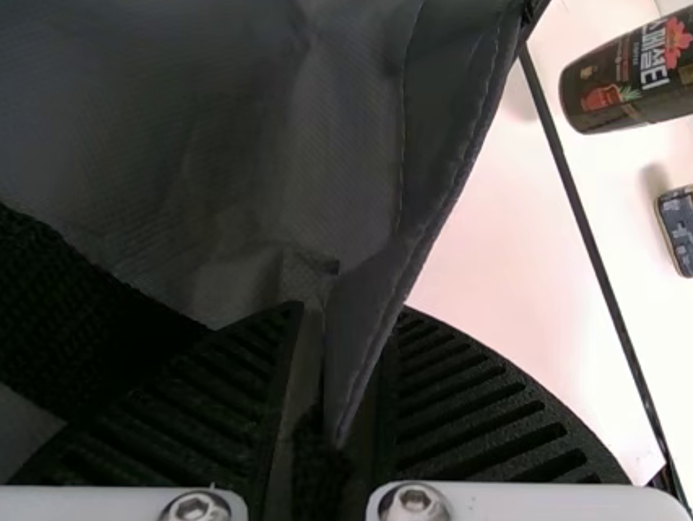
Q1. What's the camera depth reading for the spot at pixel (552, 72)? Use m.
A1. Approx. 0.582 m.

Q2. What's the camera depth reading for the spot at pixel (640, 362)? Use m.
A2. Approx. 0.571 m.

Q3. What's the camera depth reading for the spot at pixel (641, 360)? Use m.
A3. Approx. 0.573 m.

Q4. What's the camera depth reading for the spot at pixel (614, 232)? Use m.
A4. Approx. 0.589 m.

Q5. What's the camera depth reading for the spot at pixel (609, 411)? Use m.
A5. Approx. 0.528 m.

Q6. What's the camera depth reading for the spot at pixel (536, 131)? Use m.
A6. Approx. 0.547 m.

